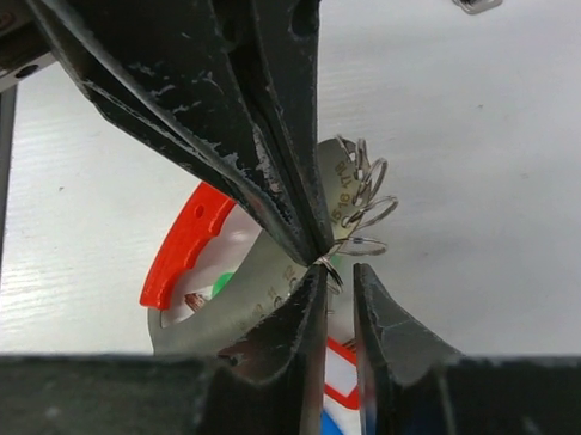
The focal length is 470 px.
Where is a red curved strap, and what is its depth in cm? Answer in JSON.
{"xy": [199, 222], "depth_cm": 23.5}
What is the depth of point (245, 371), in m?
0.069
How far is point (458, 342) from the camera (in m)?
0.213
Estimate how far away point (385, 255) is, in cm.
22.7
